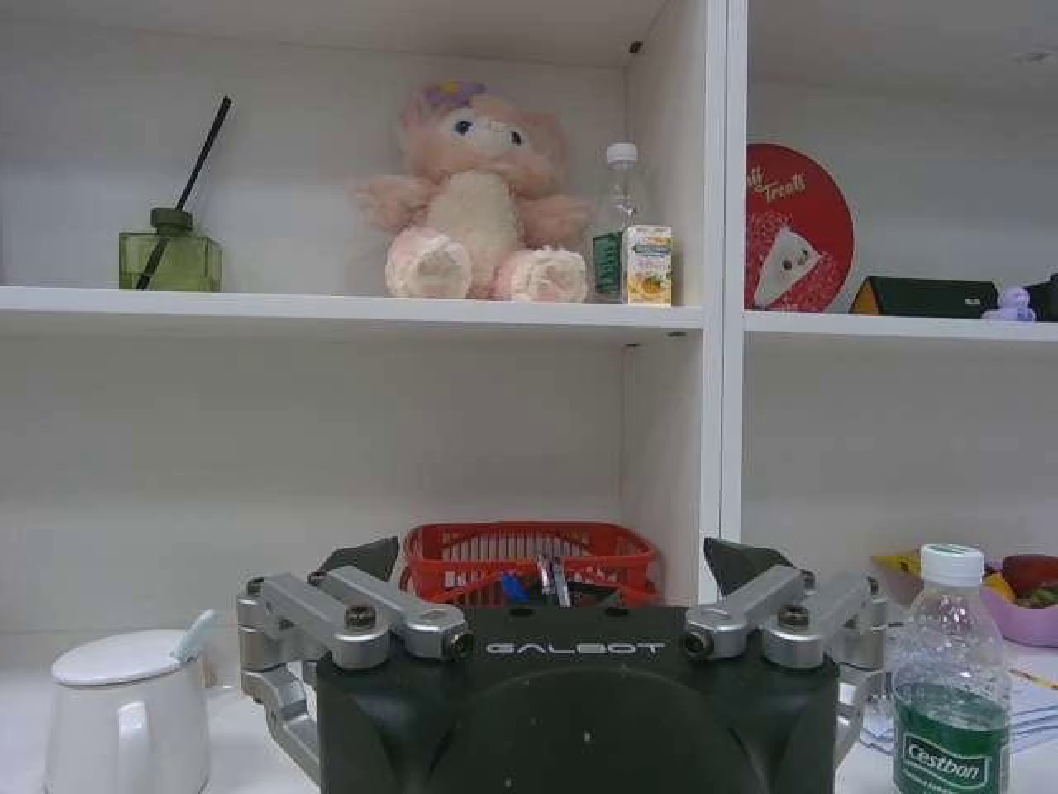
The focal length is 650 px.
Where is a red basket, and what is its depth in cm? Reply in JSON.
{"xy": [450, 546], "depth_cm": 73.9}
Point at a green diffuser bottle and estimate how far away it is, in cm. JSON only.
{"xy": [177, 260], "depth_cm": 67.2}
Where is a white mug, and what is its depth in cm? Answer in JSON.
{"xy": [129, 728], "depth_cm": 35.9}
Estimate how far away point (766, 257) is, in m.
0.72
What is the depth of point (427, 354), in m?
0.74
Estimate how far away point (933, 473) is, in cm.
84.0
